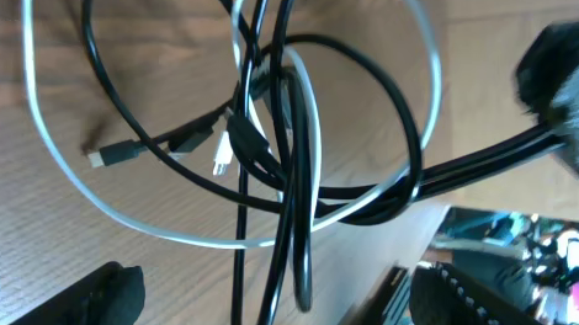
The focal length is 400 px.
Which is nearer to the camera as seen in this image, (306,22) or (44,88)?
(44,88)

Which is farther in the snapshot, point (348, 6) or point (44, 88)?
point (348, 6)

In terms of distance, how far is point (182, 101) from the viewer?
27.2 centimetres

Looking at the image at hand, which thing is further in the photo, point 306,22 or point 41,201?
point 306,22

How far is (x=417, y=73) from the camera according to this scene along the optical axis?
65.7 centimetres

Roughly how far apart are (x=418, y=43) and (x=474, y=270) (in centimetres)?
143.0

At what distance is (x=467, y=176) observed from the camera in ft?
0.398

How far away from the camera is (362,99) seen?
1.641ft

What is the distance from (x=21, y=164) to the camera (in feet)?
0.636

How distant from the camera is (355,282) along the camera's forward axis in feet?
1.711

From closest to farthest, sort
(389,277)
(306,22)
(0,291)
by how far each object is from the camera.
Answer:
(0,291) < (306,22) < (389,277)

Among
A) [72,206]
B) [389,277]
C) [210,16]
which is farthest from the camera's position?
[389,277]

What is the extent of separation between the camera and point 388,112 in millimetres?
571

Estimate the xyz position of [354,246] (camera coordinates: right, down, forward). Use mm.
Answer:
(81, 106, 511)

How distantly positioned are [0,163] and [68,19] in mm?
81

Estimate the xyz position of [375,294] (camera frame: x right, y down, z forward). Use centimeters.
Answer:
(12.1, 18.7, 57.9)

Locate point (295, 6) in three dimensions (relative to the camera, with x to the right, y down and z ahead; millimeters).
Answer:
(5, -146, 369)

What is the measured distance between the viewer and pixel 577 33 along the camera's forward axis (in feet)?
0.310

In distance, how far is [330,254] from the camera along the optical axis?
463 millimetres

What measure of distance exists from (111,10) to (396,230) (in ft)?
1.723

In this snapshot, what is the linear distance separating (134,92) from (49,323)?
0.197 metres

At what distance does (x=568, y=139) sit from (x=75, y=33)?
22.4 cm
